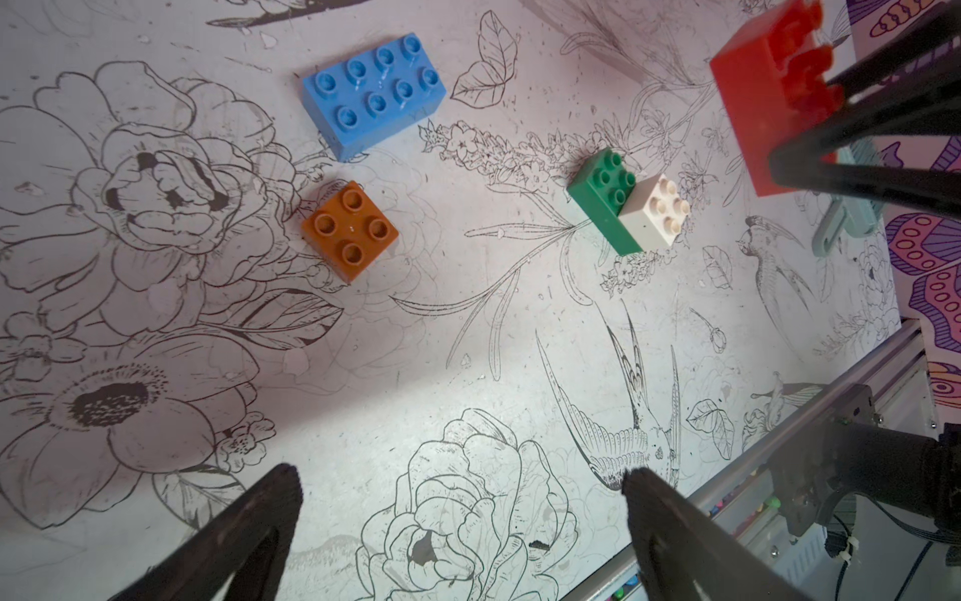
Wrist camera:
Question: To get the tool pointing straight at the small orange-brown studded plastic brick located at (x=348, y=230), which way do I go and by how much (millimetres)?
Answer: Left by 53 mm, up by 43 mm

Question: To get the tool pointing straight at the blue brick located at (x=368, y=96), which way do I go and by how much (millimetres)?
Answer: Left by 45 mm, up by 94 mm

Question: How much reach is still needed along the approach axis to get level with the small orange-brown studded plastic brick located at (x=348, y=230) (millimetres)?
Answer: About 88 mm

Question: What is the remaining forward travel for the fingers to reach the blue brick located at (x=368, y=96) (millimetres)?
Answer: About 117 mm

